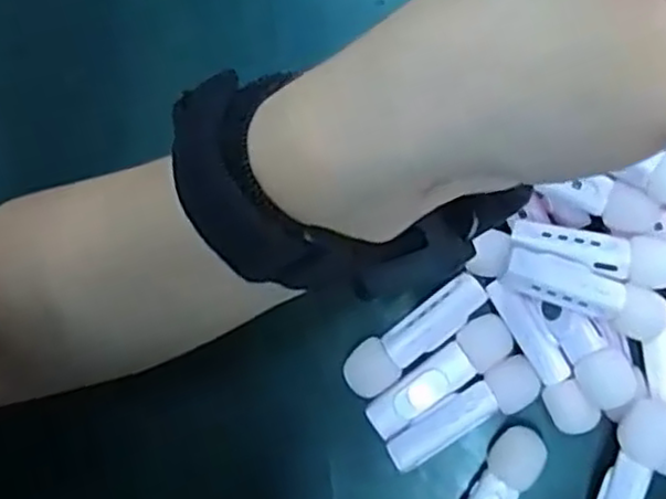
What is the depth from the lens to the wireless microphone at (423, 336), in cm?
30.1
